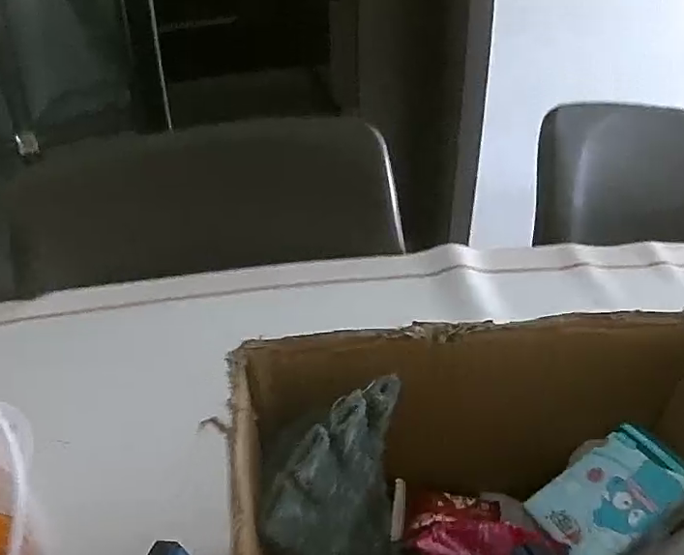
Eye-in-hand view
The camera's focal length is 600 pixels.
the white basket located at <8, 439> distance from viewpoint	29.6 centimetres
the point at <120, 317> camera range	49.6 centimetres
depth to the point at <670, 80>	133.4 centimetres
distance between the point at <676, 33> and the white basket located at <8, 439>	158.7 centimetres
